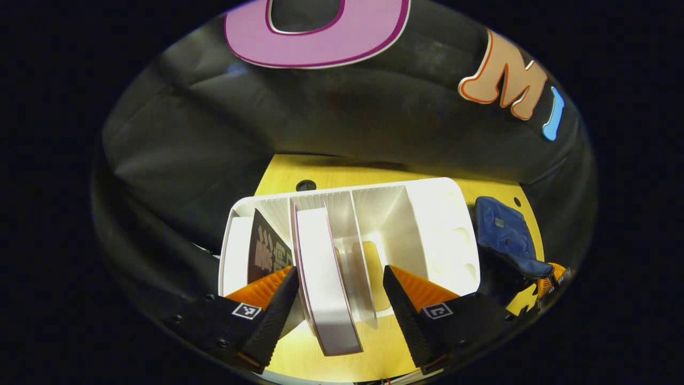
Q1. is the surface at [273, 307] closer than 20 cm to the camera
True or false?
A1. True

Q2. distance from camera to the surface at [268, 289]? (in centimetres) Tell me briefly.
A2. It's roughly 9.4 cm from the lens.

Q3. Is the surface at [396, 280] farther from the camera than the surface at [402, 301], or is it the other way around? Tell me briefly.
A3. The surface at [396, 280] is more distant.

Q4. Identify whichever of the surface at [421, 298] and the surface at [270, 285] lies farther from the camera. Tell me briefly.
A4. The surface at [270, 285] is the farther one.

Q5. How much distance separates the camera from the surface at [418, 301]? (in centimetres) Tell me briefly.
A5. Somewhere near 7.5 cm.

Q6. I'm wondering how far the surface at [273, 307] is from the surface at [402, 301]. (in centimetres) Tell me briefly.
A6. They're about 8.0 cm apart.

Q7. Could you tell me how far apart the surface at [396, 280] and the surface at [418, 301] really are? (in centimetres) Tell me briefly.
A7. About 3.7 cm.

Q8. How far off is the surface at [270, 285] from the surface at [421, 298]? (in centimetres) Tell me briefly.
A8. It comes to 10.3 cm.

